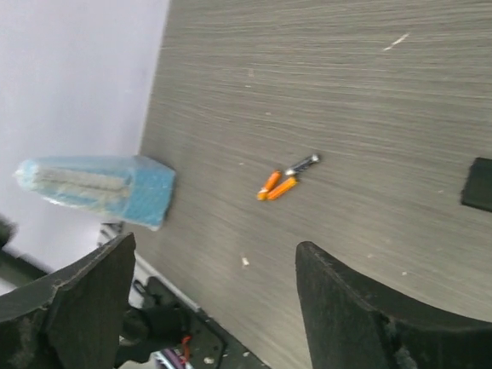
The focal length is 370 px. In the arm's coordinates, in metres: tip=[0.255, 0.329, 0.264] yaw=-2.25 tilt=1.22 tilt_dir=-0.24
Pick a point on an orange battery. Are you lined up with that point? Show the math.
Orange battery: at (289, 182)
Going straight down, the gripper lands at: (437, 252)
Offset right in the picture ≈ -0.144 m
Offset up in the picture ≈ 0.079 m
Picture right, in the arm's axes = (cos(yaw), sin(yaw)) = (cos(-2.25), sin(-2.25)) = (-0.628, -0.778)
Picture up, in the arm's axes = (-sin(yaw), cos(yaw)) = (0.778, -0.628)
Move = offset right · picture right + offset up · picture up = -0.144 · (-0.628, -0.778) + 0.079 · (0.778, -0.628) = (0.152, 0.062) m
Target = tip + move = (0.255, 0.329) + (0.152, 0.062) = (0.407, 0.391) m
Distance to move = √(0.152² + 0.062²) = 0.164 m
Lined up (within 0.02 m)? 0.164 ≥ 0.02, so no
